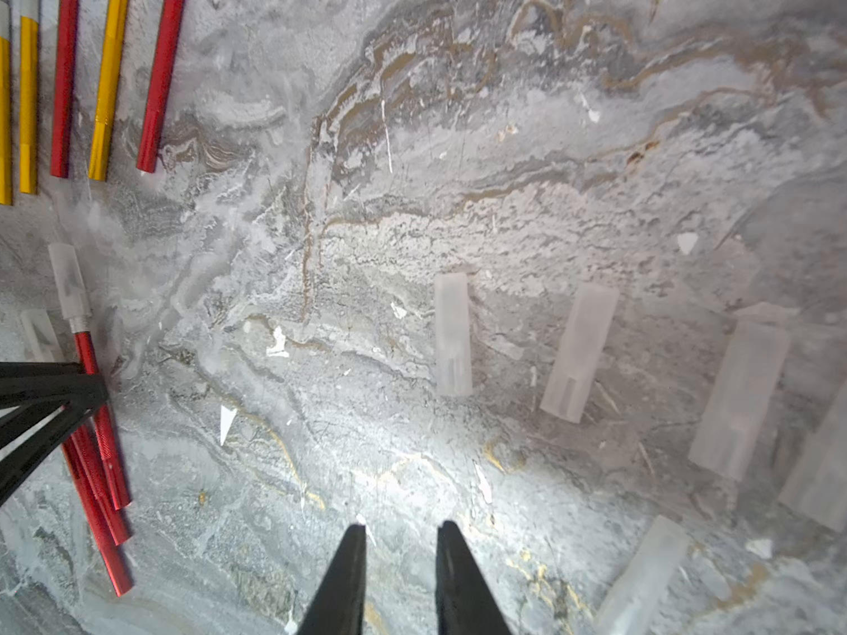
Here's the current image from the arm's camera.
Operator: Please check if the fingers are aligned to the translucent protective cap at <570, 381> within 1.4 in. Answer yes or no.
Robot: no
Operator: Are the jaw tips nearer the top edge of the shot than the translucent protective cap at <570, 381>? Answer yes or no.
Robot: No.
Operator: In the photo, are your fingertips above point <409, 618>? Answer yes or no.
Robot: Yes.
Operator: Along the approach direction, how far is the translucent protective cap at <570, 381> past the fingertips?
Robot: Looks like 1.6 in.
